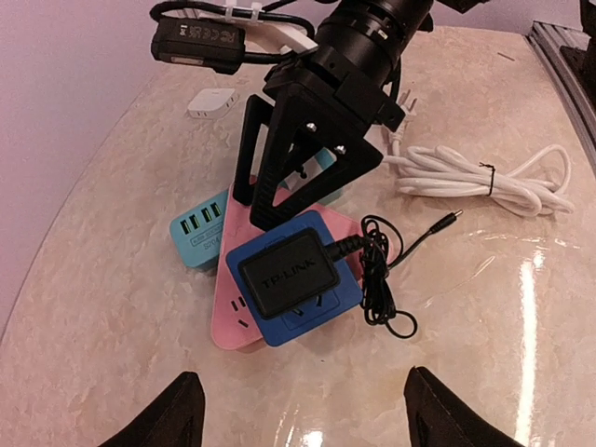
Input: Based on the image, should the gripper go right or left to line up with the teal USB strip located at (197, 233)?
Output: left
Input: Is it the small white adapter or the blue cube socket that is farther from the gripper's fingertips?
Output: small white adapter
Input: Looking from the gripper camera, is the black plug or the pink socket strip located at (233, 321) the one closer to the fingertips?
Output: black plug
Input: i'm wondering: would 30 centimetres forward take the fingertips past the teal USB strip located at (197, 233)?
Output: yep
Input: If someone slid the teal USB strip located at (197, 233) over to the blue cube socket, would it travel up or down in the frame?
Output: down
